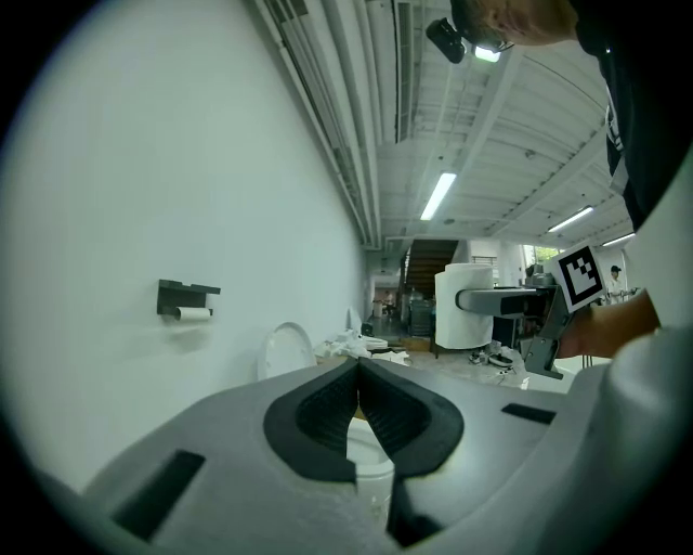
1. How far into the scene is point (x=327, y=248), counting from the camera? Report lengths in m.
1.693 meters
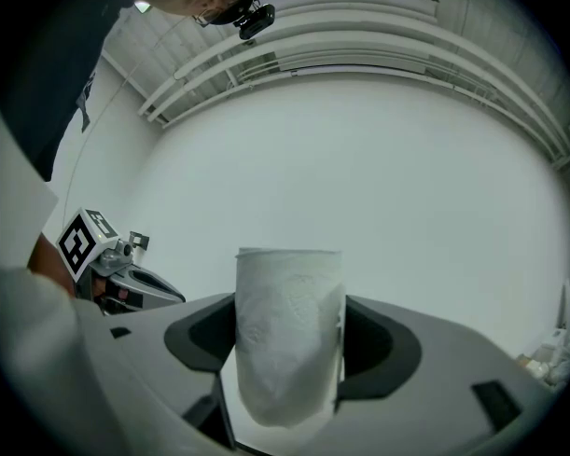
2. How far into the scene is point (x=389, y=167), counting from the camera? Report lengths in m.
0.445 meters
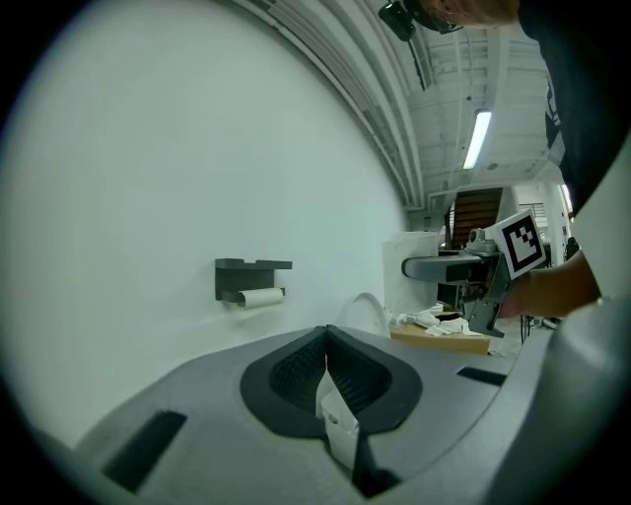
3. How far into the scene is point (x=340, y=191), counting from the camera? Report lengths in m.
0.817 meters
